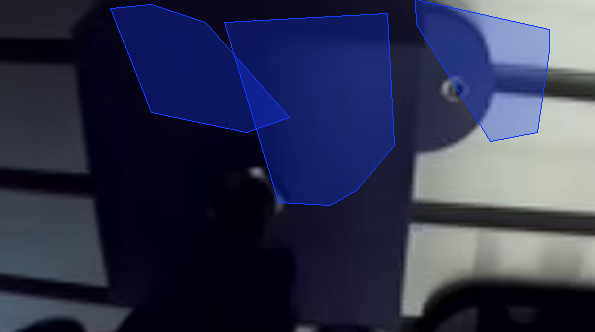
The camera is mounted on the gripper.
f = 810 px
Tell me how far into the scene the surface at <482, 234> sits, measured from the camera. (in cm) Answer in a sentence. Measured from the camera, the surface at <482, 234> is 26.2cm away.
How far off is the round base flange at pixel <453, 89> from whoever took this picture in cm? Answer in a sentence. Along the camera's viewing axis, the round base flange at pixel <453, 89> is 22.8cm out.
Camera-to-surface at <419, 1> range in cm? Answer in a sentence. Relative to the camera, the surface at <419, 1> sits at a depth of 17.8cm.
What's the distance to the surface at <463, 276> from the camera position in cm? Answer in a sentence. The surface at <463, 276> sits 27.2cm from the camera.
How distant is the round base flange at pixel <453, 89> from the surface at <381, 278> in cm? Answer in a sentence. The round base flange at pixel <453, 89> lies at a distance from the surface at <381, 278> of about 6.9cm.
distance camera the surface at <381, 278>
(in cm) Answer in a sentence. From where the picture was taken, the surface at <381, 278> is about 18.6cm away.
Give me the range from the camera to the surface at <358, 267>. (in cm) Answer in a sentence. The picture puts the surface at <358, 267> at a depth of 18.5cm.
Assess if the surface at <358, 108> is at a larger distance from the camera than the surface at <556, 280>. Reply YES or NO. NO
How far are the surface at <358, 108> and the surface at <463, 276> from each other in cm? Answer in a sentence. The distance of the surface at <358, 108> from the surface at <463, 276> is about 12.6cm.
